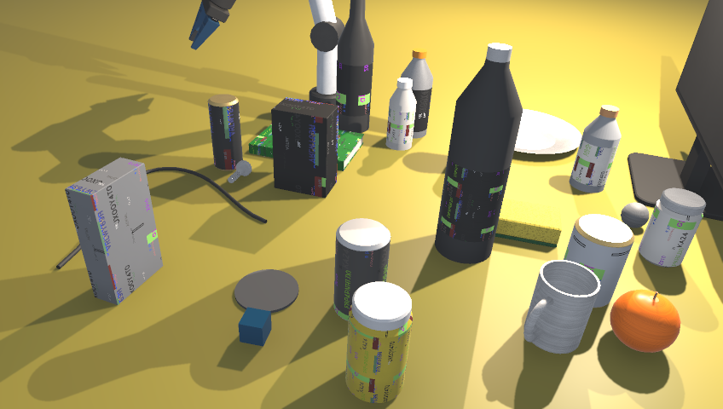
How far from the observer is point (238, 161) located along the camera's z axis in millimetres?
1001

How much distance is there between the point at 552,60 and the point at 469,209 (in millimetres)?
1177

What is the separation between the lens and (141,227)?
69.7cm

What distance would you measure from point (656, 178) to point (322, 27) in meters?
0.75

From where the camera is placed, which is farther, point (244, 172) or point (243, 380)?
point (244, 172)

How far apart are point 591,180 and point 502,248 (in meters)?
0.28

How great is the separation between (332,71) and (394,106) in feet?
0.81

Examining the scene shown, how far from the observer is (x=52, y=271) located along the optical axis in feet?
2.43

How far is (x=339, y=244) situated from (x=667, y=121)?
1079mm

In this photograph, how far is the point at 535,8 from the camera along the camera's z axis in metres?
2.43

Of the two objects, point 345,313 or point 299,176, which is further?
point 299,176

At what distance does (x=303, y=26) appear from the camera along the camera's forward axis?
76.13 inches

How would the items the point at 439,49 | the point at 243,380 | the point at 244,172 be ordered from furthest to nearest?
1. the point at 439,49
2. the point at 244,172
3. the point at 243,380

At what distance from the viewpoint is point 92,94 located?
1292 millimetres

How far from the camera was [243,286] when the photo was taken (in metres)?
0.73

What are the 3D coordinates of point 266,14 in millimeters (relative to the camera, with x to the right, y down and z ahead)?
(-363, -725, 2058)

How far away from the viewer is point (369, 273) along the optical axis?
0.64 metres

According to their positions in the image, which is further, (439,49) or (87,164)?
(439,49)

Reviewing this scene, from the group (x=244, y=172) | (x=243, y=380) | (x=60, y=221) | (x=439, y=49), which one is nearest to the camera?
(x=243, y=380)

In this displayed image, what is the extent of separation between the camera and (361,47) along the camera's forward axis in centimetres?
107.9

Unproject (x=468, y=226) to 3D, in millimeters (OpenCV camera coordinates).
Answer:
(152, 31, 767)

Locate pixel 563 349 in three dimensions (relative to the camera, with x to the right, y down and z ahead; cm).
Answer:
(24.5, 17.7, 65.5)

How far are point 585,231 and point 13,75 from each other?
1.40 metres
